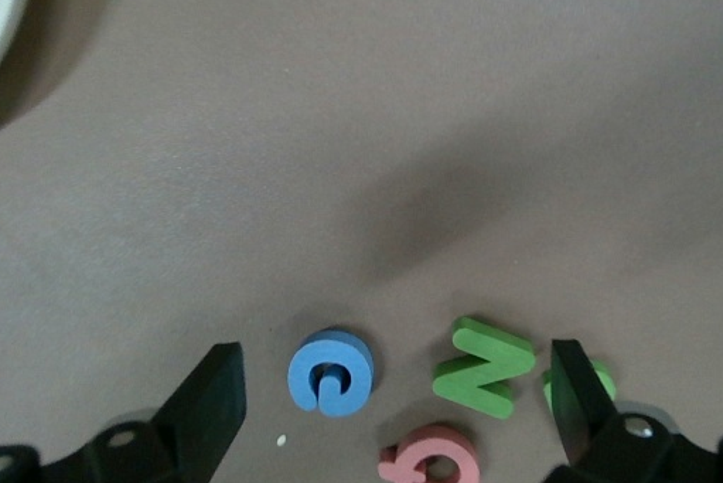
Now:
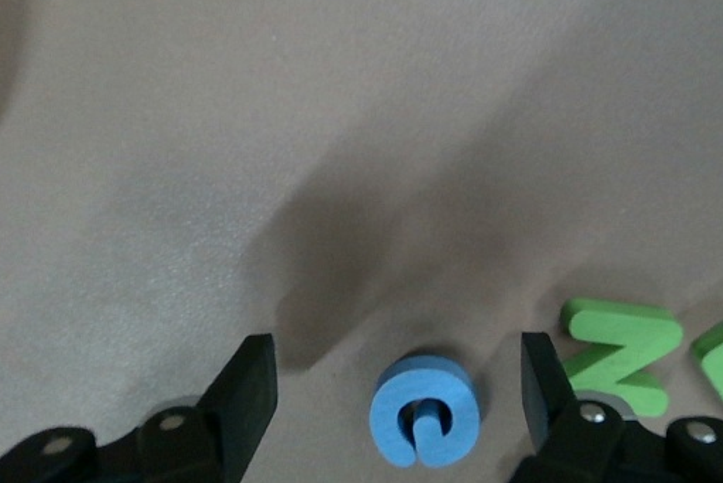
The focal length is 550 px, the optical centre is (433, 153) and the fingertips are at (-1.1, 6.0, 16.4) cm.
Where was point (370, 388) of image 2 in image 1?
[295, 346]
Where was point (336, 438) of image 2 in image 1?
[260, 377]
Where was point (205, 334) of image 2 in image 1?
[181, 275]
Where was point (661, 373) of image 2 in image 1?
[515, 388]
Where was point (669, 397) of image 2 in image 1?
[515, 406]
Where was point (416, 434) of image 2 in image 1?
[321, 388]
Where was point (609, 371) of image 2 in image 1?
[474, 377]
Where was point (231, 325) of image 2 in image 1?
[202, 272]
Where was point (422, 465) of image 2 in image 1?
[320, 412]
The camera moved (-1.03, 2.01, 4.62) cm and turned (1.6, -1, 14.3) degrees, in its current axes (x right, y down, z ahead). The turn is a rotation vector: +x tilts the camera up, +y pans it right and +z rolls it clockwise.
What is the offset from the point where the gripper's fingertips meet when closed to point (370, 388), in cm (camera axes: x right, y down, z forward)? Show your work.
Match in image 1: (295, 346)
Lens distortion: small, but the parallax is too slight for a reliable depth
Depth by eye ≈ 16.2 cm
Right of the camera = (x - centre x) * depth / focal length = (370 - 433) * 16.2 / 550 = -1.9 cm
Down from the camera = (y - centre y) * depth / focal length = (388 - 153) * 16.2 / 550 = 6.9 cm
Offset = (right, down, depth) - fingertips = (-1.9, 6.9, 16.2) - (-1.1, 6.0, 16.4) = (-0.8, 0.9, -0.2) cm
Is that point where the fingertips would close? yes
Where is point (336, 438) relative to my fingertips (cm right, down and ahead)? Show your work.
Match in image 1: (260, 377)
Lens distortion: small
Without the rotation = (260, 377) rotated by (-1.6, 1, -14.3) degrees = (331, 429)
Shift in y = 429 - 438 = -9 px, too small to triangulate
Depth by eye ≈ 16.5 cm
Right of the camera = (x - centre x) * depth / focal length = (336 - 433) * 16.5 / 550 = -2.9 cm
Down from the camera = (y - centre y) * depth / focal length = (438 - 153) * 16.5 / 550 = 8.6 cm
Offset = (right, down, depth) - fingertips = (-2.9, 8.6, 16.5) - (-1.1, 6.0, 16.4) = (-1.8, 2.6, 0.1) cm
Is that point where the fingertips would close? no
